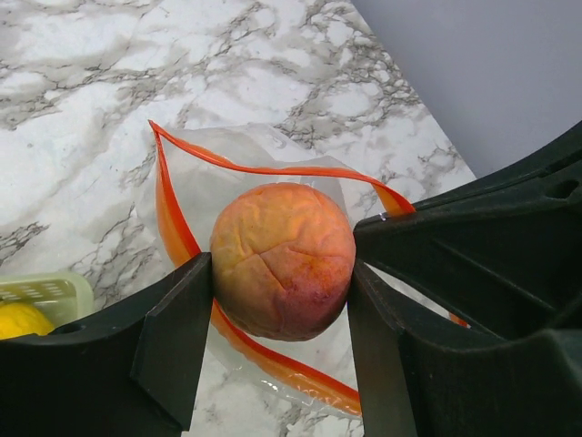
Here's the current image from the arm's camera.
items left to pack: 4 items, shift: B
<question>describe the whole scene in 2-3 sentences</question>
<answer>A black gripper holds a round, orange-red fruit-like object in front of a translucent bag with orange edging, and another black gripper on the right holds the bag's edge. A light green container with a yellow item in it is partly visible at the left. The surface is white with grey marbling, and there's a plain grey area at the top right.</answer>
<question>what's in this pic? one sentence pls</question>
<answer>A black gripper holds a round orange-red fruit over an open clear bag with orange trim on a marbled surface.</answer>
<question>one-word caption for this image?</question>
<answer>Bagging</answer>
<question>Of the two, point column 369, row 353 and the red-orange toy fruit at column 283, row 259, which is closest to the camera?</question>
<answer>Point column 369, row 353</answer>
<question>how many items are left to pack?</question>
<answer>4 items</answer>
